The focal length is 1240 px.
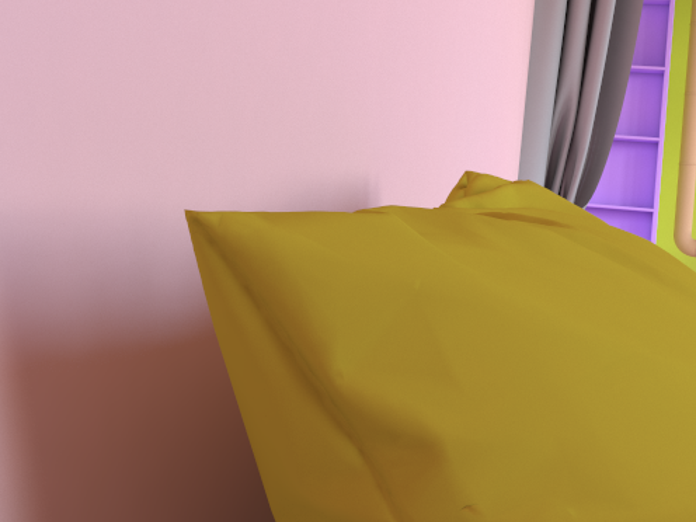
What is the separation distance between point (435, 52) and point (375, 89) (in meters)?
0.47

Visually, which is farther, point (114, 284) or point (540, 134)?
point (540, 134)

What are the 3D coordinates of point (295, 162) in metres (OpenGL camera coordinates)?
(-0.05, 0.10, -1.25)

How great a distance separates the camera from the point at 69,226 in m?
0.76

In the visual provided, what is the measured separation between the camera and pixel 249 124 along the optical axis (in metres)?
1.09

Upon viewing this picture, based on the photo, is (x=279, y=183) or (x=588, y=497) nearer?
(x=588, y=497)

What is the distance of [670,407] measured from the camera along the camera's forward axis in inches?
28.2

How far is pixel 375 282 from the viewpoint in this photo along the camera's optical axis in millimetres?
635

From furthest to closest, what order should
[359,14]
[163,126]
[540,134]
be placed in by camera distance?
[540,134]
[359,14]
[163,126]

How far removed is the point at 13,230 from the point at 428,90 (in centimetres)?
138

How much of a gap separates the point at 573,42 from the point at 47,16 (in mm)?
3251

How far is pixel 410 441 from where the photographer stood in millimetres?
635

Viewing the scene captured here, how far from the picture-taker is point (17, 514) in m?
0.73

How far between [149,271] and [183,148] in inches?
4.1

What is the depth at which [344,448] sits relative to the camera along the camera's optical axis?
2.12ft

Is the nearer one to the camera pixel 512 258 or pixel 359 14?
pixel 512 258

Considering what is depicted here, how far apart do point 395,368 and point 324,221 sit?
83 millimetres

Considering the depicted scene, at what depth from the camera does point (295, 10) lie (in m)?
1.20

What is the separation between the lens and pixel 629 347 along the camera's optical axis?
0.72 meters

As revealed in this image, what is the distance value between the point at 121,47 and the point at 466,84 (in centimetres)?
169

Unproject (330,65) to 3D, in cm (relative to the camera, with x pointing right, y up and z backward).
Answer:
(-2, 21, -135)

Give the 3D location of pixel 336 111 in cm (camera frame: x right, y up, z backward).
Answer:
(-1, 17, -140)

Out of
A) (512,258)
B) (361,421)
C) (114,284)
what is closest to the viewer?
(361,421)
